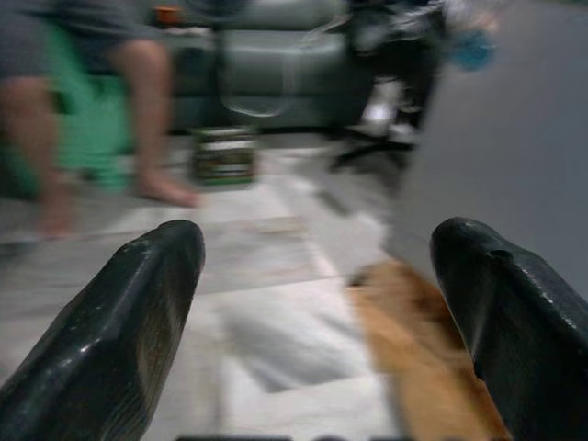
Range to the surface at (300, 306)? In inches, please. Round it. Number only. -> 39
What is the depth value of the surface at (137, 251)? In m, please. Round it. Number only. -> 0.07
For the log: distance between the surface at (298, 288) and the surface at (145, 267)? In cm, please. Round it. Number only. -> 98
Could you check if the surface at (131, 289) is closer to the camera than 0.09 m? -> Yes
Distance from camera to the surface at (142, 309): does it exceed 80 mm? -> No
